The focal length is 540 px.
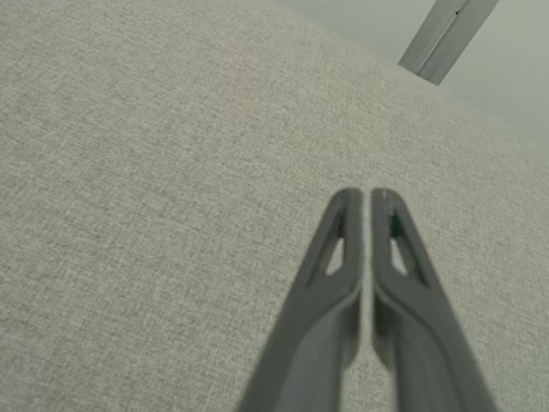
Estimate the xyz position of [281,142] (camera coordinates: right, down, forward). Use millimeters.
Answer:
(5, -36, 304)

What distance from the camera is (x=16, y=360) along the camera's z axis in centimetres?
18.7

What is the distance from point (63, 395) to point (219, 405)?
0.05 metres

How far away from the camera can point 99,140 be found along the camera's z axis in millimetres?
258

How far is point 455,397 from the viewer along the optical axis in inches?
2.49

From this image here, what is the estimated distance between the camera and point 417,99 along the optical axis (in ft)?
1.37

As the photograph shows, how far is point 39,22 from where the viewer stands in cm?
30.2

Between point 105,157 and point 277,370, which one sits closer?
point 277,370

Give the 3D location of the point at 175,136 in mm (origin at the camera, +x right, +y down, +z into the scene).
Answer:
(-48, -35, 276)

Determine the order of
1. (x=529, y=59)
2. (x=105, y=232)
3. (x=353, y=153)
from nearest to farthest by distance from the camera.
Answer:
(x=105, y=232), (x=353, y=153), (x=529, y=59)

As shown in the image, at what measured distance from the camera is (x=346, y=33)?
784mm

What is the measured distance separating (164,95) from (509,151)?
0.28 meters

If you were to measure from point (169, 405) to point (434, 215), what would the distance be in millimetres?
185

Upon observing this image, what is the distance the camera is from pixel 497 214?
0.34 meters

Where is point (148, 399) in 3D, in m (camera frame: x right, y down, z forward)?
(-0.041, 0.065, 0.193)

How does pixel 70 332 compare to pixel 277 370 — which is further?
pixel 70 332

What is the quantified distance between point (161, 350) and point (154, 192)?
0.245 feet

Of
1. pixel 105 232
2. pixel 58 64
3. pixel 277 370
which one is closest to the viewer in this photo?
pixel 277 370

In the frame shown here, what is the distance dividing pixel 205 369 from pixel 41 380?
5.3 cm

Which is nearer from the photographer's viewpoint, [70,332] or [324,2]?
[70,332]

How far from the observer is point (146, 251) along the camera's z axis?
227 mm

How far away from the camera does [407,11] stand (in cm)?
74.6

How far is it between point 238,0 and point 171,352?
30.4 centimetres
